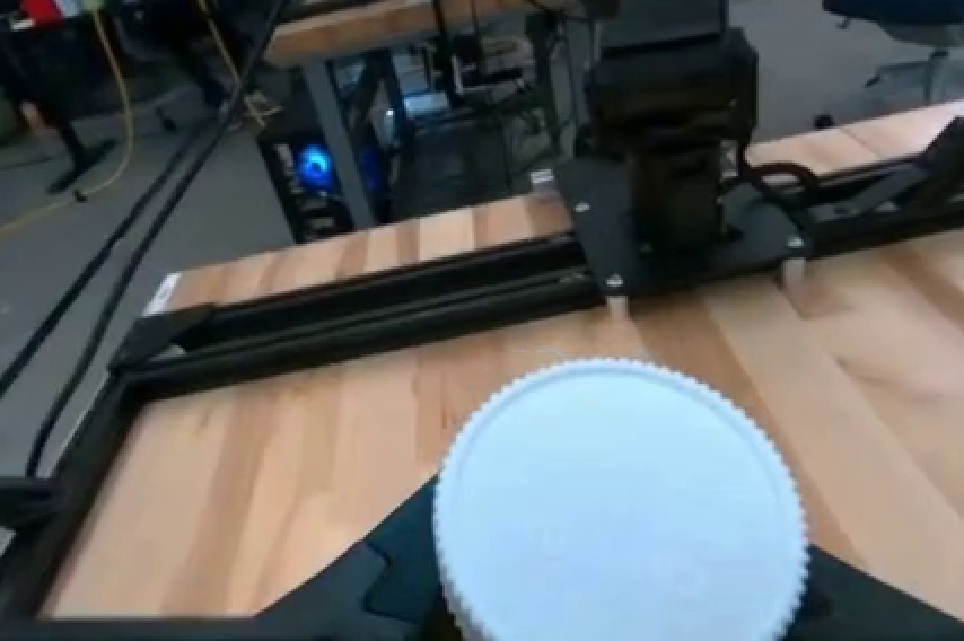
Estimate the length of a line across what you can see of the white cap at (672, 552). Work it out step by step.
True span ≈ 2.5 cm
Edges: (436, 565), (806, 545)
Apparent span = √((806 - 436)² + (565 - 545)²) = 371 px
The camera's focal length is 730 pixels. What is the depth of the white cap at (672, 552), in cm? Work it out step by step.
Distance = focal length × true span / apparent span = 730 × 2.5 / 371 = 4.9 cm
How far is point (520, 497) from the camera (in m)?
0.052
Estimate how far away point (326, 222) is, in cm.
230.8
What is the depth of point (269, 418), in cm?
42.9
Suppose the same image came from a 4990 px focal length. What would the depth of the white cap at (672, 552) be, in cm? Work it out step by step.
Distance = focal length × true span / apparent span = 4990 × 2.5 / 371 = 33.6 cm
